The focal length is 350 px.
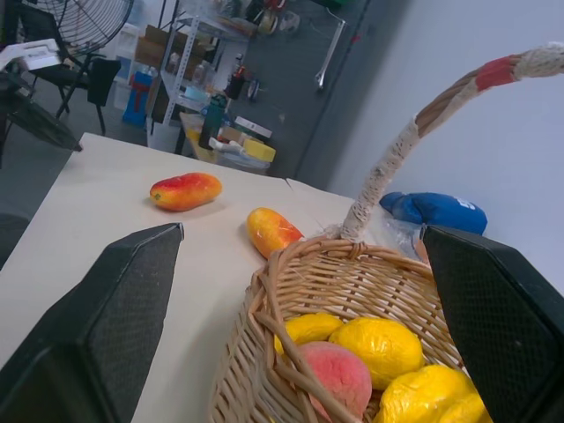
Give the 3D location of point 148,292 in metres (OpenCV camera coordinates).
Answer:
(-0.028, 0.018, 0.076)

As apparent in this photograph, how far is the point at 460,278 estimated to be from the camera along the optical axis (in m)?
0.083

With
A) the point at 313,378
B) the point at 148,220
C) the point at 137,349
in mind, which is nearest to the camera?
the point at 137,349

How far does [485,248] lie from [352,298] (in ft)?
0.802

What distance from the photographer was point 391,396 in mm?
230

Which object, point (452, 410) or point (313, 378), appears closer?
point (313, 378)

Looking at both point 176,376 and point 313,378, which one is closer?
point 313,378

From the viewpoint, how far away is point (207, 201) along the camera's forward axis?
1.656ft

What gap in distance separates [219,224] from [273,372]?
363 mm

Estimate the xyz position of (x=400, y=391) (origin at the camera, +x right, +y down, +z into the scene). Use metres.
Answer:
(0.083, 0.123, 0.233)

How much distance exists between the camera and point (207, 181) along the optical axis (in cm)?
48.8

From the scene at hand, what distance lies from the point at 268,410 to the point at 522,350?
0.391 ft

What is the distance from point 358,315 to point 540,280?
10.11 inches

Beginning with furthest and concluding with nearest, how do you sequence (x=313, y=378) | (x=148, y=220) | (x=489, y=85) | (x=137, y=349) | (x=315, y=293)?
(x=148, y=220)
(x=315, y=293)
(x=489, y=85)
(x=313, y=378)
(x=137, y=349)

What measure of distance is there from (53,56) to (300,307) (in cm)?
39.0

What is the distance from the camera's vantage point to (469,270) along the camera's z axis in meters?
0.079

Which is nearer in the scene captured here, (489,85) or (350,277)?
(489,85)

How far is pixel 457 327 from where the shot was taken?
0.274 ft

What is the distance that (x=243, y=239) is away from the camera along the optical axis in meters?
0.482

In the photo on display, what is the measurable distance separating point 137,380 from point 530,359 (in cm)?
7.4

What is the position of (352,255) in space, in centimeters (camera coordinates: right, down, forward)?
(6.1, 3.7, 28.7)

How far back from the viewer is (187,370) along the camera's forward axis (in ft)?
0.853

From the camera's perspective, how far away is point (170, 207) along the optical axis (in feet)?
1.461
